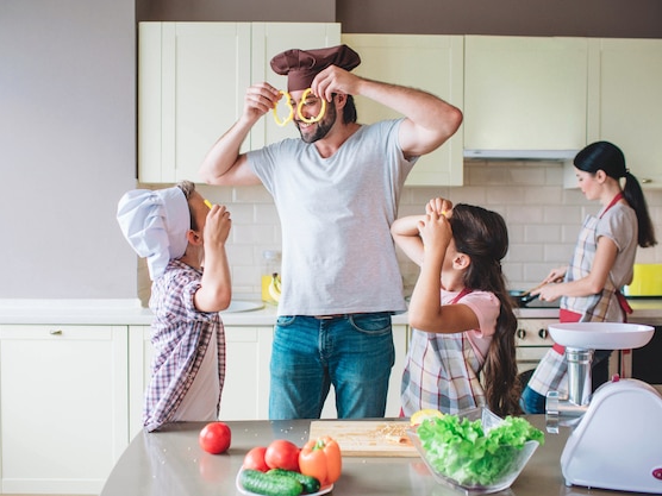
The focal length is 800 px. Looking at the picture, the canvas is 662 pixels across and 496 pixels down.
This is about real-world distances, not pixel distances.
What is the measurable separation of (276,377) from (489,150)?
2.05m

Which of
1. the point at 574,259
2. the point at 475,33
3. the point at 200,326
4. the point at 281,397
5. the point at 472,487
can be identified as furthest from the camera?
the point at 475,33

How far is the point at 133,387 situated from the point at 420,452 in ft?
7.64

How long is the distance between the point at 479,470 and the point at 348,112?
1.41 metres

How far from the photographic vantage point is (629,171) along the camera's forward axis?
3930 mm

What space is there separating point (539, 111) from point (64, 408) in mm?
2671

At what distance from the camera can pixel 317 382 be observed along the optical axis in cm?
241

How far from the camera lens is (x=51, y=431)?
362cm

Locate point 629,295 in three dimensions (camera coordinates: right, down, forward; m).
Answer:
(1.58, 0.25, 4.27)

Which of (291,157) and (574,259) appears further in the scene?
(574,259)

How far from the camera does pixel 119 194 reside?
3819 millimetres

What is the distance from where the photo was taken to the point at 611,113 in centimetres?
403

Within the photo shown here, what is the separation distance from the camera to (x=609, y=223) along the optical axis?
344cm

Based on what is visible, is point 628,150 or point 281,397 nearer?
point 281,397

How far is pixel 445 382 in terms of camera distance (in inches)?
83.8

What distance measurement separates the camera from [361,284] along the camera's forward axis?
2418mm

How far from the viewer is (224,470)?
1.59 metres

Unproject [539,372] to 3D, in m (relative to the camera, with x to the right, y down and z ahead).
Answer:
(0.90, 0.54, 3.44)

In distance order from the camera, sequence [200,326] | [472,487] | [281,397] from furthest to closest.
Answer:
[281,397] → [200,326] → [472,487]

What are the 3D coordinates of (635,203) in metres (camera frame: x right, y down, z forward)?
(1.34, -0.19, 3.54)

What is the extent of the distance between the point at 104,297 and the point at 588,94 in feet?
8.46

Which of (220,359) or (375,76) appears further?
(375,76)

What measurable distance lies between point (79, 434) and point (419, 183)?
6.52 feet
